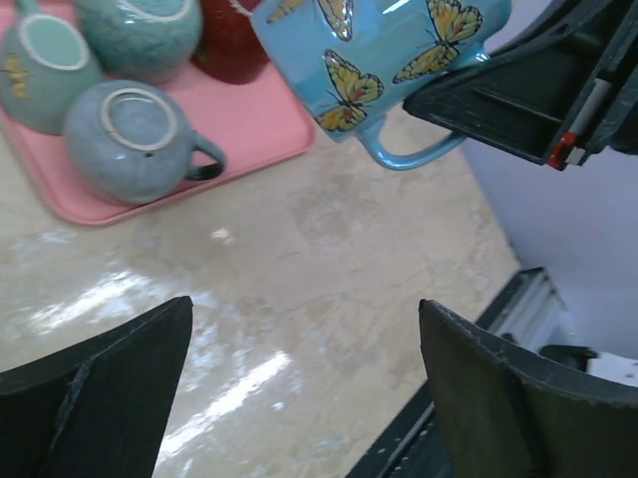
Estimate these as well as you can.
<question>If you stretched a string from the spot at 163,329 straight to the spot at 575,340, how long would it be? Use inches. Format: JSON</question>
<answer>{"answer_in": 33.1}</answer>
<question>If you stretched a string from the spot at 267,239 straight to the spot at 132,184, how long would it be? Use inches. Format: JSON</question>
<answer>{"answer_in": 6.5}</answer>
<question>If you stretched a string from the spot at 228,84 straight to the spot at 302,395, how long would it be? Use inches. Format: JSON</question>
<answer>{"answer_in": 14.2}</answer>
<question>For the spot at 228,84 and the spot at 163,329, how much farther from the camera is the first? Use inches. Format: JSON</question>
<answer>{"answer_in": 13.1}</answer>
<question>Along the viewing direction, how far away is the spot at 575,340? Use inches. Format: JSON</question>
<answer>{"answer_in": 29.3}</answer>
<question>what depth is the spot at 132,184 at
Use inches. Format: JSON</question>
<answer>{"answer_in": 11.7}</answer>
<question>Tell me how far into the scene the spot at 41,94 sits, measured from the camera. Use inches. Format: JSON</question>
<answer>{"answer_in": 11.9}</answer>
<question>From the camera, how far is the spot at 302,395? Use inches. Format: JSON</question>
<answer>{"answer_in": 16.0}</answer>
